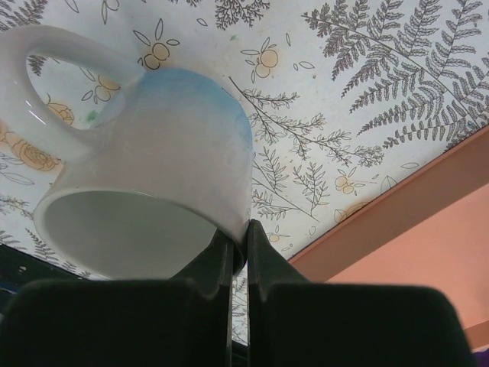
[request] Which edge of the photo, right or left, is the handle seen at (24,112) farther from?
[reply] right
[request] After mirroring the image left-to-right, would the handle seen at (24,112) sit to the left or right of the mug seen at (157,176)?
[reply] right
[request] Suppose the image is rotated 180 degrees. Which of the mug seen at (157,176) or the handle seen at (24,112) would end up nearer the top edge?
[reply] the mug
